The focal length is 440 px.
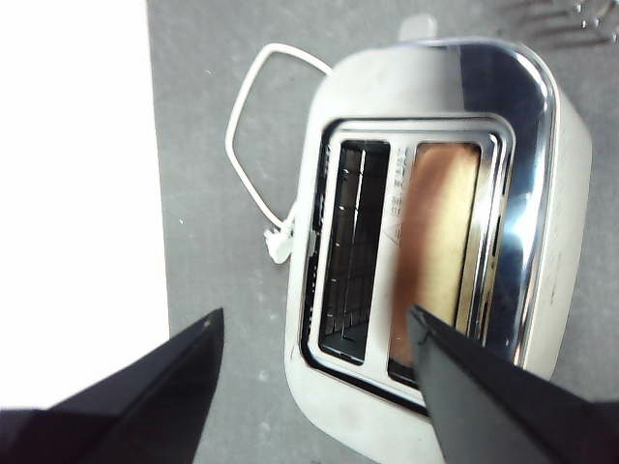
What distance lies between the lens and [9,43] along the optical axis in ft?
1.752

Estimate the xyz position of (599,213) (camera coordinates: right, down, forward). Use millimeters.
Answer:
(222, -15, 348)

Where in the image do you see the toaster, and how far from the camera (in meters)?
(334, 415), 0.284 meters

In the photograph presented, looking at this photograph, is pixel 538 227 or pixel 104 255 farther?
pixel 104 255

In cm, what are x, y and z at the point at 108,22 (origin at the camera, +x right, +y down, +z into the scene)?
(-30.5, -30.9, 64.8)

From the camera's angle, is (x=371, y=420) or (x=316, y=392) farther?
(x=316, y=392)

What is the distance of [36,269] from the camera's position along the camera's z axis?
0.551 meters

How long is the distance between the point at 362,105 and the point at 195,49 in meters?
0.453

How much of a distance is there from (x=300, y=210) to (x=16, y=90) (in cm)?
46.1

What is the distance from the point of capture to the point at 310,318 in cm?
29.8

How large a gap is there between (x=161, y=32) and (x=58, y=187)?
0.930 feet

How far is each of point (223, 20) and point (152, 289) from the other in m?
0.405

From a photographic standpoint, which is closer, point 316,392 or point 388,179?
point 388,179

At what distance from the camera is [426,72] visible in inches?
9.50

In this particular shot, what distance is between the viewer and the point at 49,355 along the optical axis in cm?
55.8

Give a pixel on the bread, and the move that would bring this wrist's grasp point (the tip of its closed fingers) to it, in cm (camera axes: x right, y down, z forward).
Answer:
[435, 226], offset (6.5, -3.0, 10.7)

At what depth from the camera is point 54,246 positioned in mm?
570

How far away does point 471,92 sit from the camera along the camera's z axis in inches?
8.95

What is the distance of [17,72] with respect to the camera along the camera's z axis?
21.32 inches
